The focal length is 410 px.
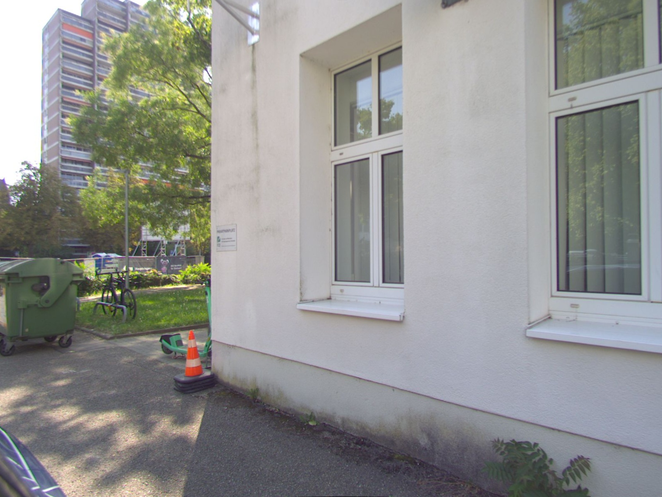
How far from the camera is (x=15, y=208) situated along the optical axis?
152 ft

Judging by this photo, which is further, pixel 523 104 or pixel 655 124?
pixel 655 124

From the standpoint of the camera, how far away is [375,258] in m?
4.34

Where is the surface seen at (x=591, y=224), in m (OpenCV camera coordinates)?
(1.66, -0.15, 2.56)

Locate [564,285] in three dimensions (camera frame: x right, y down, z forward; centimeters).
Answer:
(149, 23, 257)

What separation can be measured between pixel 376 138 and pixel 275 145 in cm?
101

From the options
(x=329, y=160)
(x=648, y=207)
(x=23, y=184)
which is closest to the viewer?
(x=648, y=207)

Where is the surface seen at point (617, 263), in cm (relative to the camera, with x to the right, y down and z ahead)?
(200, 10, 281)

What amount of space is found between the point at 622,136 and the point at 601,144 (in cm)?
13

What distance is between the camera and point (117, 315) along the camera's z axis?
30.5 feet

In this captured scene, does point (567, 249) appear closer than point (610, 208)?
Yes

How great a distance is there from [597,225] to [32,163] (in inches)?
2325

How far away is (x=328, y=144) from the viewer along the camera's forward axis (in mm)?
4039

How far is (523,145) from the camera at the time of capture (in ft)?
7.90

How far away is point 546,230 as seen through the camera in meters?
2.46

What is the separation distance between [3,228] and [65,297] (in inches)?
1951

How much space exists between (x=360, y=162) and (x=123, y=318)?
23.0 ft

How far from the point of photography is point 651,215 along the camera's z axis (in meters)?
2.70

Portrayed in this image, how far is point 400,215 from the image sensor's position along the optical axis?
3.95 metres

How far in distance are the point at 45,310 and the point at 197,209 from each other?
1691 centimetres

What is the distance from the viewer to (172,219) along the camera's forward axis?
22338 mm

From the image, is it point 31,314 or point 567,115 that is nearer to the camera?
point 567,115

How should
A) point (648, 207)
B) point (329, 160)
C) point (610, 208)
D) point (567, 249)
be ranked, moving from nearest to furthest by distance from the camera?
point (648, 207)
point (567, 249)
point (610, 208)
point (329, 160)
